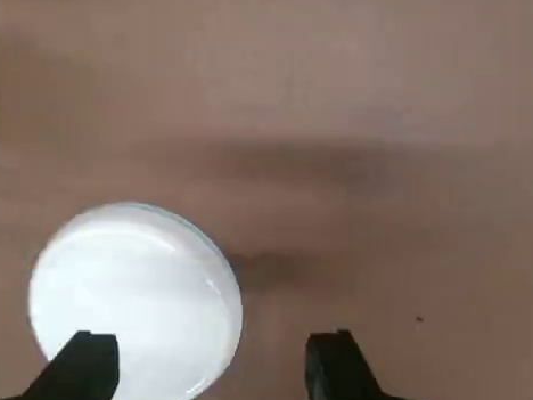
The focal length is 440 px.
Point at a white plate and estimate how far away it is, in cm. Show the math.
Location: (129, 270)
Edges: (52, 240), (223, 368)
Apparent size = √((223 - 52)² + (368 - 240)²) = 214 px
True size ≈ 17.1 cm
Distance from the camera = focal length · true size / apparent size = 440 · 17.1 / 214 = 35.2 cm
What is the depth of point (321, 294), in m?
0.349
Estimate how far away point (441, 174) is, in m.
0.318
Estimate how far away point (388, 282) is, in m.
0.340
